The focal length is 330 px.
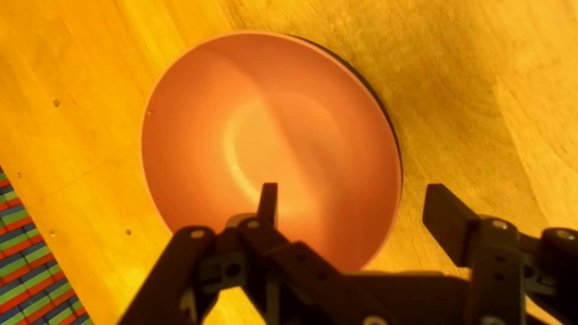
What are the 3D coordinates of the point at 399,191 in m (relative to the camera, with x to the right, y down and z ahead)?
(0.065, 0.016, 0.196)

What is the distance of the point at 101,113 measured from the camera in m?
0.342

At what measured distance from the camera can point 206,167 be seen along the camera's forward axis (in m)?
0.274

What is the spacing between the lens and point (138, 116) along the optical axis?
0.326 meters

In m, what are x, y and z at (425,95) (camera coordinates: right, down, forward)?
(0.094, -0.048, 0.231)

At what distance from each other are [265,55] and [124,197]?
24.5cm

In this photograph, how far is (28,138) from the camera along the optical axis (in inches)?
15.56

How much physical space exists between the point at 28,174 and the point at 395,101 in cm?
44.2

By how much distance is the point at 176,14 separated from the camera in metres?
0.280

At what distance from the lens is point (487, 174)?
23.1cm

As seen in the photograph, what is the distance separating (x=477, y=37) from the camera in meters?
0.211

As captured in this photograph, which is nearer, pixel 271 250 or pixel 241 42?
pixel 271 250

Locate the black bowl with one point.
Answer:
[361, 83]

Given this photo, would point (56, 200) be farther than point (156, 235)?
Yes

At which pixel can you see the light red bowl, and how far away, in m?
(252, 135), 0.277 m

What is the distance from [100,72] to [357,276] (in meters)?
0.333

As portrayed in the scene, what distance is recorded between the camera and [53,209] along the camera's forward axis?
1.365 ft

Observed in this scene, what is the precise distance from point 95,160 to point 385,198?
31.6 cm

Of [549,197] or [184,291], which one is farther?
[549,197]
